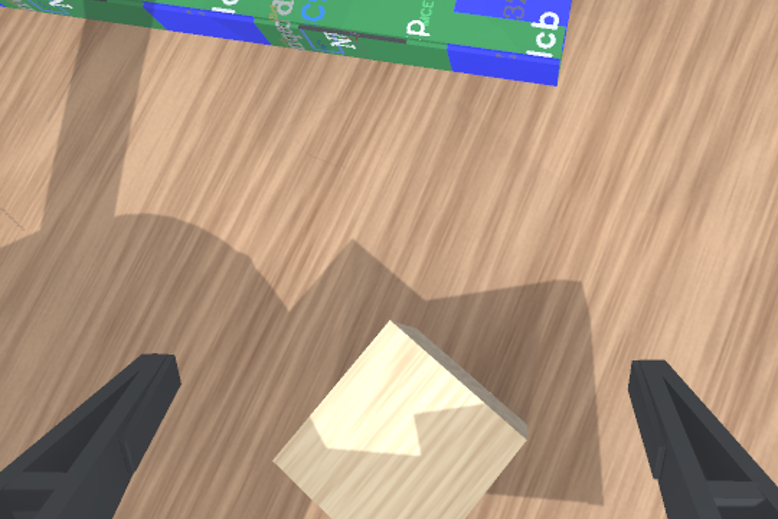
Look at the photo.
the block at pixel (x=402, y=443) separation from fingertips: 12 millimeters
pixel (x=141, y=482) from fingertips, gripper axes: 56 millimeters to the left, 38 millimeters down, 9 millimeters forward
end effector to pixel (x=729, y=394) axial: 13 millimeters
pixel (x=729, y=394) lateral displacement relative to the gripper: 62 millimeters to the right
